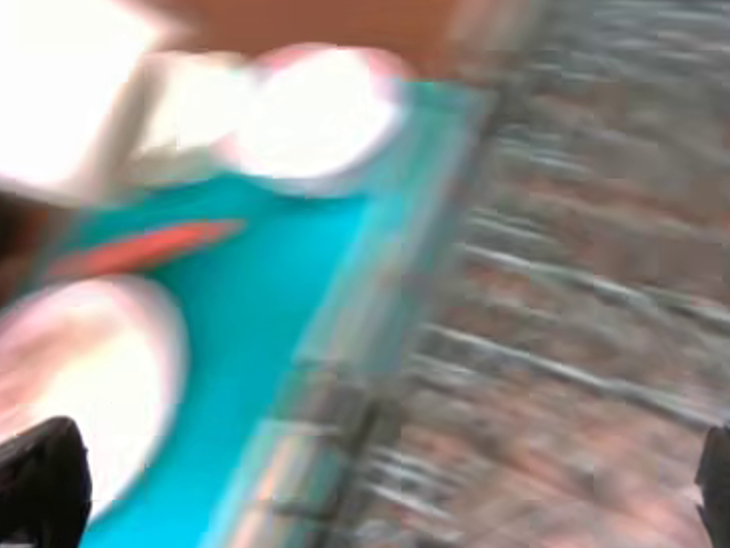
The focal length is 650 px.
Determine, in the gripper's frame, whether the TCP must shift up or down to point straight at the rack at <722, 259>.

down

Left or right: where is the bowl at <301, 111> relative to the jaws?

left

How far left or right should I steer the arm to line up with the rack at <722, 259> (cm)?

17.2 cm to the right

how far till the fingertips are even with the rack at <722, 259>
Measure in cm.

~23.3 cm

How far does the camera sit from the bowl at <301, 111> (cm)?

~48.3 cm

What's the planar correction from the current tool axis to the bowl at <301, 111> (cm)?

7.2 cm to the left and 5.8 cm down

